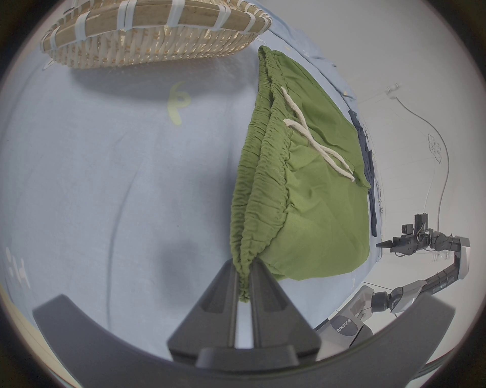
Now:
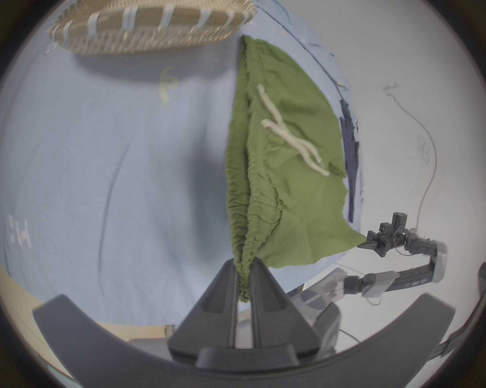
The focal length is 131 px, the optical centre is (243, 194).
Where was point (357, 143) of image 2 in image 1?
[370, 152]
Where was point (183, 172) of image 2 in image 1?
[205, 211]
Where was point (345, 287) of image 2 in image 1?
[373, 305]
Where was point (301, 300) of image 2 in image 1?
[332, 328]
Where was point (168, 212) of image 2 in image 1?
[189, 262]
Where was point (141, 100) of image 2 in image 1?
[148, 121]
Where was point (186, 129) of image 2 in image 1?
[206, 156]
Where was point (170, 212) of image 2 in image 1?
[192, 262]
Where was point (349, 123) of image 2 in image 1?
[361, 133]
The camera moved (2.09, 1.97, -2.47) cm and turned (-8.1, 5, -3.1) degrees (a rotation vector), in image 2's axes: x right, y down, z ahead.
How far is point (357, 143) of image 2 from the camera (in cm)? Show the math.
Match in image 1: (370, 152)
Lens distortion: too large to triangulate
Depth ≈ 63.1 cm
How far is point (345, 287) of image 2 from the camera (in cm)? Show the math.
Match in image 1: (373, 305)
Lens distortion: too large to triangulate
Depth ≈ 37.9 cm
